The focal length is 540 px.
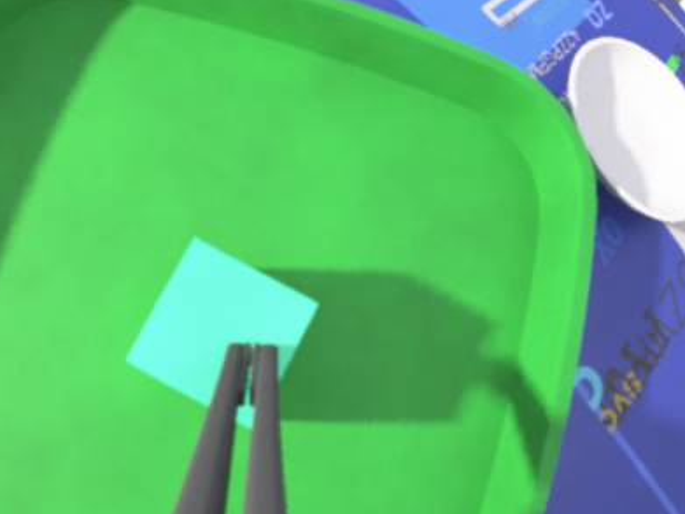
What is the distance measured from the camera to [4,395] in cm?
16.6

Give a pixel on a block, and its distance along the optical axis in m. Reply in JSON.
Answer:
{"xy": [216, 320], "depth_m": 0.150}

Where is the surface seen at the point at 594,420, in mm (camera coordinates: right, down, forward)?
(116, 73, 220)

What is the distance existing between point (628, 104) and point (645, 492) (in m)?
0.202

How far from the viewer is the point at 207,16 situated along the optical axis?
0.705 feet

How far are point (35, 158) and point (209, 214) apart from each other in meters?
0.077

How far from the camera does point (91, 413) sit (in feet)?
0.568

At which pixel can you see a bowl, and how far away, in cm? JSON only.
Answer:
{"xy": [640, 128], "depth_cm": 26.1}

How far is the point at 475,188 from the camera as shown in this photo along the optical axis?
227 mm

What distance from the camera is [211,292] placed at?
152mm

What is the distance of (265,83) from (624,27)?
0.764ft

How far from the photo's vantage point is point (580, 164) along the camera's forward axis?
20.4 centimetres

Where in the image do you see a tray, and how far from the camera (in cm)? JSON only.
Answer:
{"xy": [86, 221], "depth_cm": 18.8}

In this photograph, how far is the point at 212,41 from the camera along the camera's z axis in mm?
217

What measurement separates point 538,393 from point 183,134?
0.171 m

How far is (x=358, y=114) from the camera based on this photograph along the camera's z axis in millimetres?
223

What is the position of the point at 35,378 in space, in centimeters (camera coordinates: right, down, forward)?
(-11.2, 4.5, 17.1)
